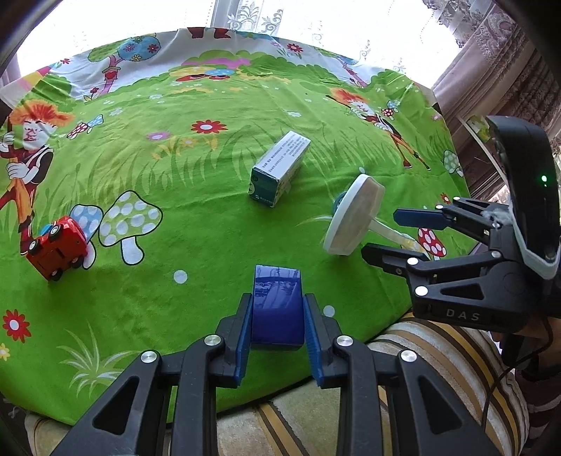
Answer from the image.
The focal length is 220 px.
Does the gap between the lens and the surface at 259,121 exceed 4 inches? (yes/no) yes
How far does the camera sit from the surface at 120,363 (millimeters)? 100 millimeters
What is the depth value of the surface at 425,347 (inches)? 4.8 inches
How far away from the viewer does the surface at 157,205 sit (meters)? 0.157 meters
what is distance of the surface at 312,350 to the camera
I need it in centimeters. 8.0 centimeters
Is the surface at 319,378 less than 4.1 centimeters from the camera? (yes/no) no
